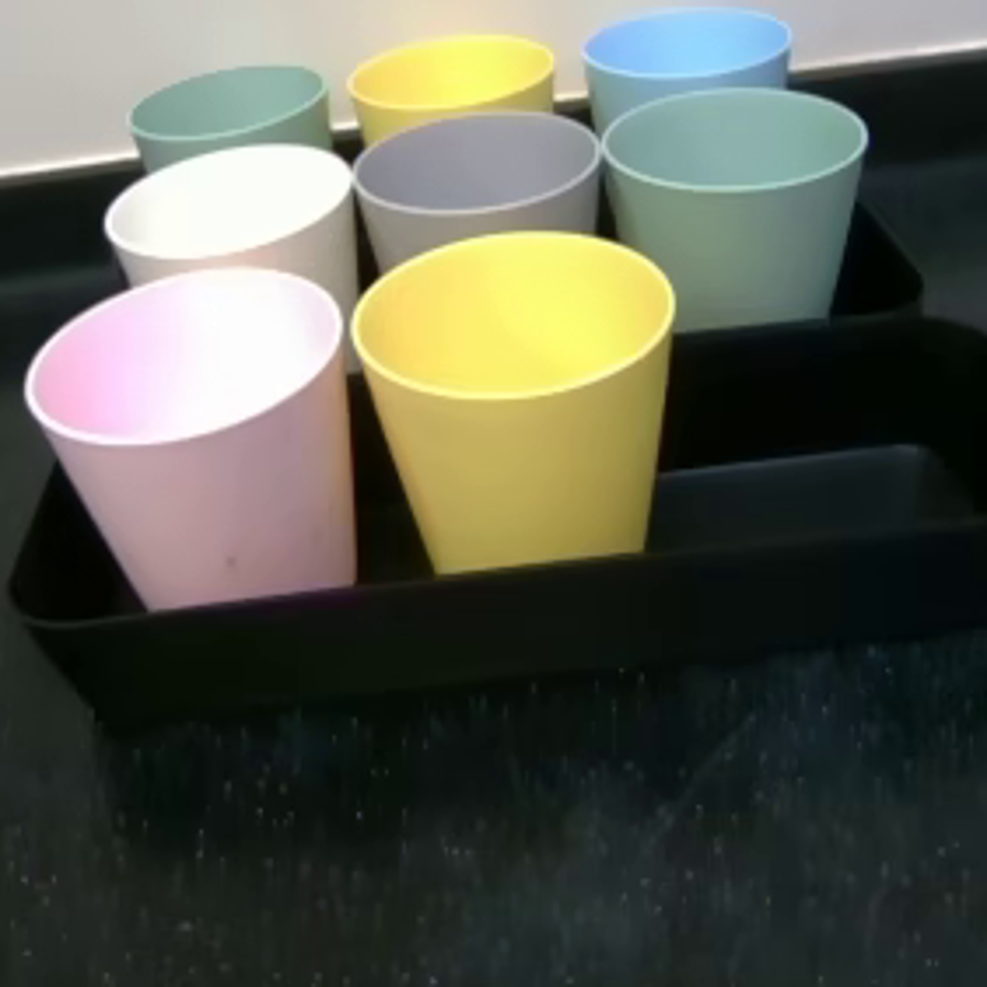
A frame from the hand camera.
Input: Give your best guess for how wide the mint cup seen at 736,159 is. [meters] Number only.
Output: 0.064
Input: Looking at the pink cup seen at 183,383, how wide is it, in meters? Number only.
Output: 0.064
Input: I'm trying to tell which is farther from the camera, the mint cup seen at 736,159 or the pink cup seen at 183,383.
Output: mint cup
